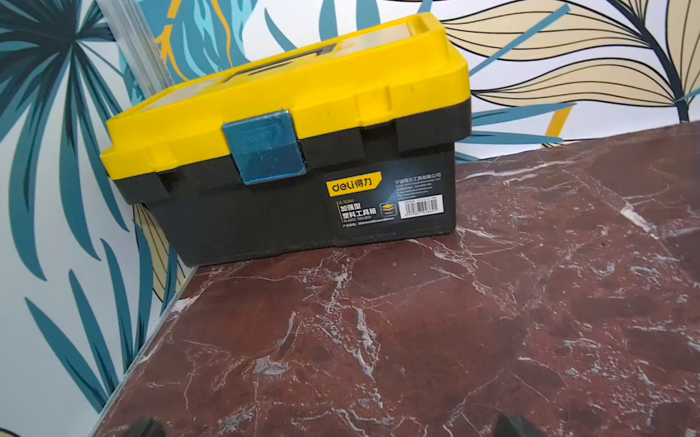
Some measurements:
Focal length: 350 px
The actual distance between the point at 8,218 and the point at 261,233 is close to 9 inches.
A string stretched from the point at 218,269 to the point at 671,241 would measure 17 inches.
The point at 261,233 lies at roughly 15 inches from the camera.
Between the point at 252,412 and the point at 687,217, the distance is 16 inches.
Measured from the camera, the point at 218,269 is 16 inches away.
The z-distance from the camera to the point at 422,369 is 10 inches.
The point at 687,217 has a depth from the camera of 12 inches.
